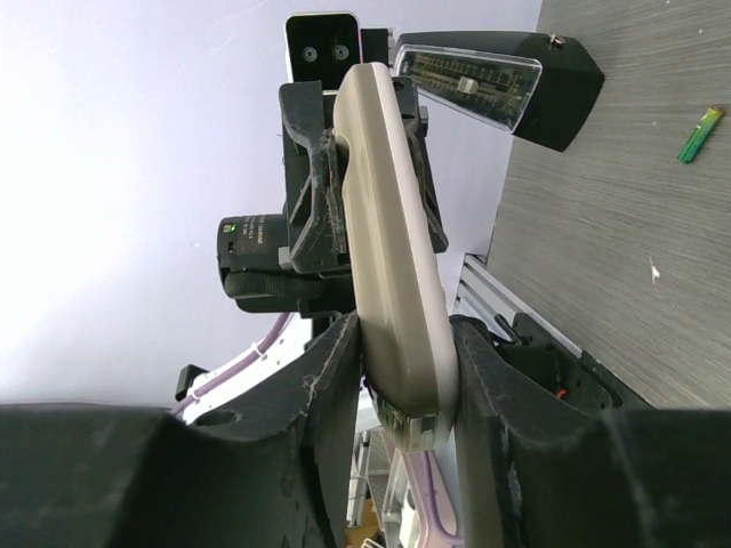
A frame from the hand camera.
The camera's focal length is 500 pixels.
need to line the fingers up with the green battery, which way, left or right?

right

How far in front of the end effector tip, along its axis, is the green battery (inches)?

9.0

